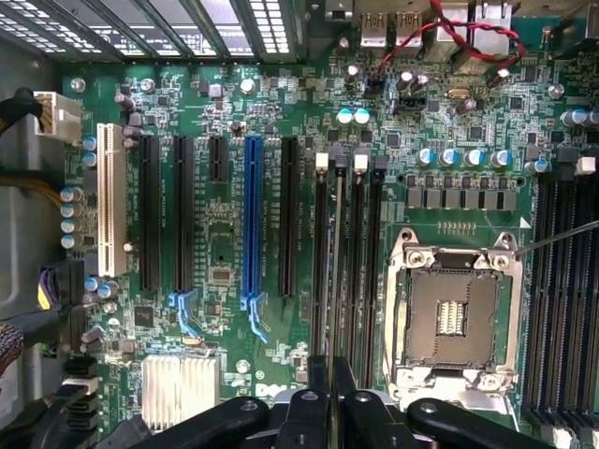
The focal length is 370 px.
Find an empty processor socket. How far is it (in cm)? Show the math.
Pixel: (454, 313)
Edges: (448, 367), (455, 271)
Size in the image = √((455 − 448)² + (367 − 271)²) = 96 px
True size ≈ 5.7 cm
Depth = focal length × true size ÷ size in the image = 370 × 5.7 ÷ 96 = 22.0 cm
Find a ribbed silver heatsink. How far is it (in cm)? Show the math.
Pixel: (180, 383)
Edges: (142, 391), (219, 391)
Size in the image = 219 − 142 = 77 px
True size ≈ 4.5 cm
Depth = focal length × true size ÷ size in the image = 370 × 4.5 ÷ 77 = 21.6 cm
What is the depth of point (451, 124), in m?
0.207
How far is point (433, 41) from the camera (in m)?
0.181
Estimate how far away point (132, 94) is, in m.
0.215
